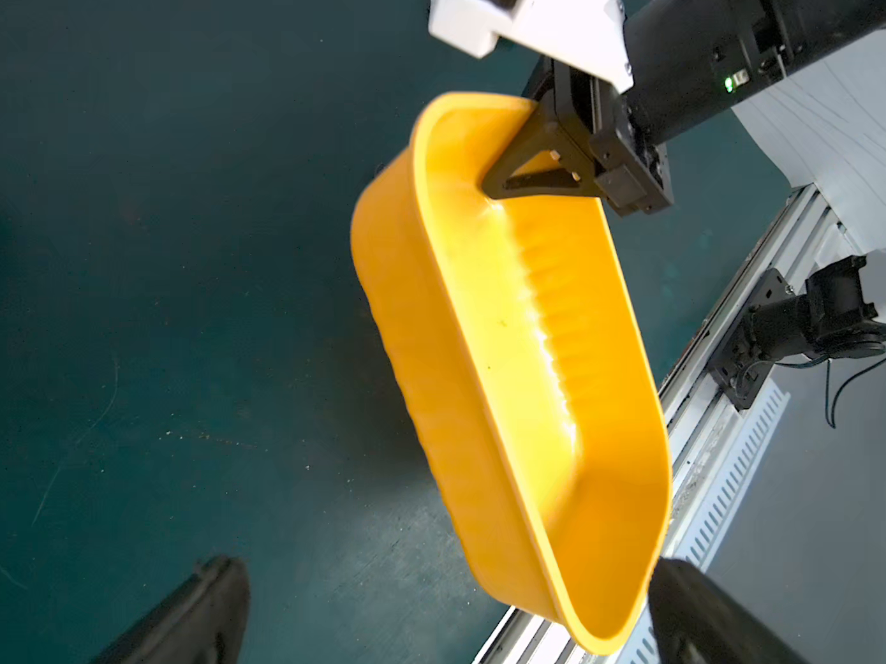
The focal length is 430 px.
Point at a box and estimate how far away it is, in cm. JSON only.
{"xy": [506, 368], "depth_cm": 28.1}
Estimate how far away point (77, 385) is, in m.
0.285
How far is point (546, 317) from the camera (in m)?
0.300
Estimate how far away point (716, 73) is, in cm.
18.4
